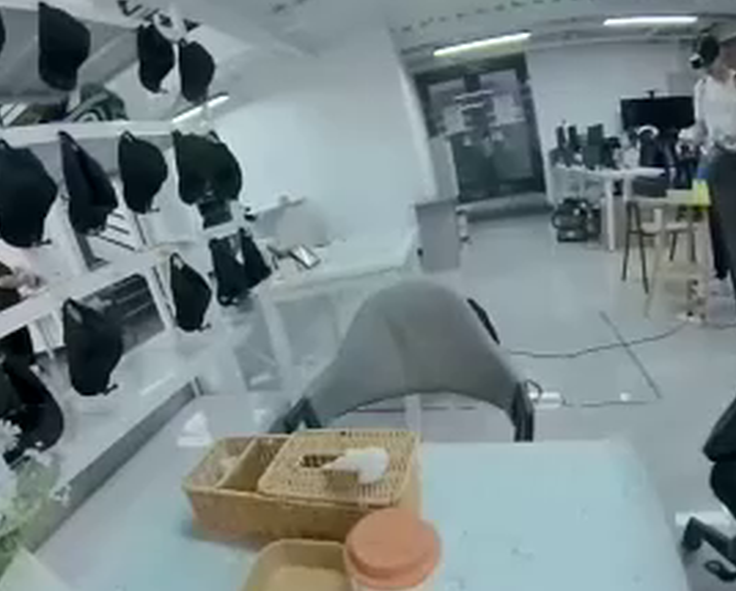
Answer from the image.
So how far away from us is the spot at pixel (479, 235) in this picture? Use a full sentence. The distance between the lens and the spot at pixel (479, 235) is 244.3 inches.
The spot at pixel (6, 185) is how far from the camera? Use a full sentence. In this image, the depth of the spot at pixel (6, 185) is roughly 29.2 inches.
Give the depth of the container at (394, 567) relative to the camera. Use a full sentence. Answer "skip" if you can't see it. The z-distance from the camera to the container at (394, 567) is 11.5 inches.
